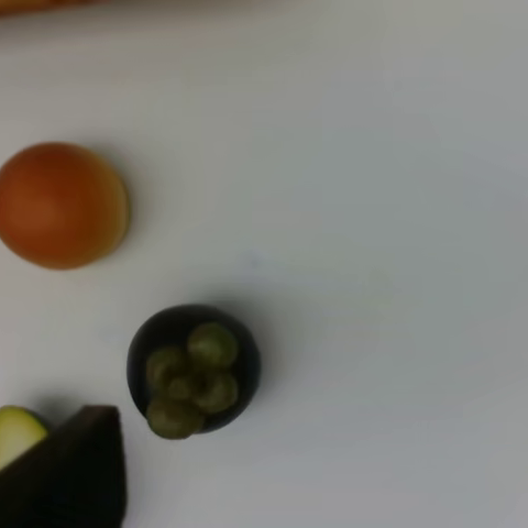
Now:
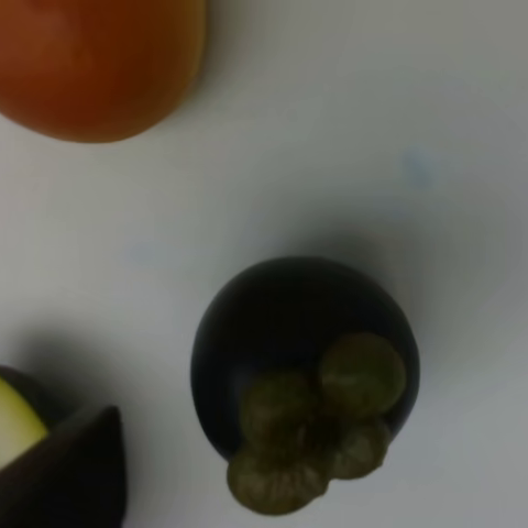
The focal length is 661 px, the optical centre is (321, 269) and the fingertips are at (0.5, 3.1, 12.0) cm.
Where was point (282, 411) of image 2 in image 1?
[168, 363]
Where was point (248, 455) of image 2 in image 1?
[155, 400]
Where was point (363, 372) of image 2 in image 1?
[209, 340]
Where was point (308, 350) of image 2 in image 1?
[183, 337]
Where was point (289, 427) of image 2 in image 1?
[175, 375]
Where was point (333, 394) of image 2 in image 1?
[195, 354]
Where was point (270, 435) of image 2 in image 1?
[164, 379]
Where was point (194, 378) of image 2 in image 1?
[128, 377]
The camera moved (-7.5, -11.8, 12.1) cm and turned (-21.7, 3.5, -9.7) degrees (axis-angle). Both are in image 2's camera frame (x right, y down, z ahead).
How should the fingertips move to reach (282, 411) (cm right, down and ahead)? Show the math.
In image 1: (168, 363)
Lens distortion: small
Without the rotation = (168, 363) rotated by (21.7, -3.5, 9.7) degrees = (127, 77)
Disparity in y = 77 − 411 = -334 px
Pixels from centre = 77 − 269 = -192 px
Depth = (focal length × move down − pixels from centre × move ahead) / disparity = (661 × (-11.8) − (-192) × 12.1) / (-334) = (-7799.8 − (-2323.2)) / (-334) = -5476.6 / (-334) = 16.4 cm
Right of the camera = (x − centre x) × depth / focal length = (282 − 321) × 16.4 / 661 = -1.0 cm
Down from the camera = (y − centre y) × depth / focal length = (411 − 269) × 16.4 / 661 = 3.5 cm
From the fingertips = (right, down, depth) − fingertips = (-1.0, 3.5, 16.4) − (0.5, 3.1, 12.0) = (-1.5, 0.4, 4.4) cm
If I closed now, would that point be between the fingertips? no
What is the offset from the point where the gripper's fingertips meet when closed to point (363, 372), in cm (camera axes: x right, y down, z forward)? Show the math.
In image 1: (209, 340)
Lens distortion: small
Without the rotation = (209, 340) rotated by (21.7, -3.5, 9.7) degrees = (173, 60)
Disparity in y = 60 − 372 = -312 px
Pixels from centre = 60 − 269 = -209 px
Depth = (focal length × move down − pixels from centre × move ahead) / disparity = (661 × (-11.8) − (-209) × 12.1) / (-312) = (-7799.8 − (-2528.9)) / (-312) = -5270.9 / (-312) = 16.9 cm
Right of the camera = (x − centre x) × depth / focal length = (363 − 321) × 16.9 / 661 = 1.1 cm
Down from the camera = (y − centre y) × depth / focal length = (372 − 269) × 16.9 / 661 = 2.6 cm
From the fingertips = (right, down, depth) − fingertips = (1.1, 2.6, 16.9) − (0.5, 3.1, 12.0) = (0.6, -0.5, 4.9) cm
If I closed now, would that point be between the fingertips? no
